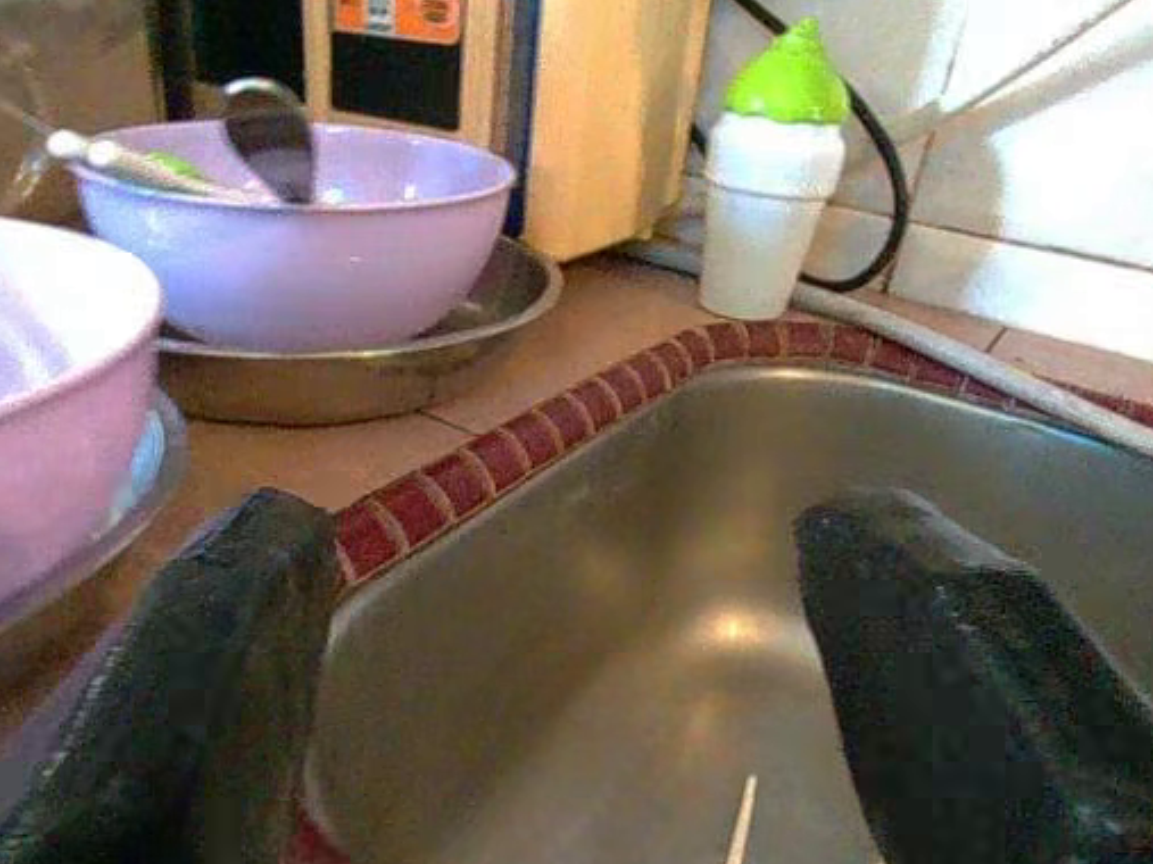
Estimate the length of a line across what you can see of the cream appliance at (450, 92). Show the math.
Actual size ≈ 17.8 cm
Opposite edges: (305, 92), (694, 92)
Size in pixels = 694 - 305 = 389 px
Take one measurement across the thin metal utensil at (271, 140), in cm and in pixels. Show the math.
Actual size ≈ 1.8 cm
Opposite edges: (228, 140), (310, 140)
Size in pixels = 310 - 228 = 82 px
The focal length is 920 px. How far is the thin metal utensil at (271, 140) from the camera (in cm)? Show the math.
Distance = focal length * actual size / size in pixels = 920 * 1.8 / 82 = 20.2 cm
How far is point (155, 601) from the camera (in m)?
0.07
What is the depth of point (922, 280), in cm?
42.8
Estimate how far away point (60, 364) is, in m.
0.19
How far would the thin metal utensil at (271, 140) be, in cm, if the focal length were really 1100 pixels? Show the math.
Distance = focal length * actual size / size in pixels = 1100 * 1.8 / 82 = 24.1 cm
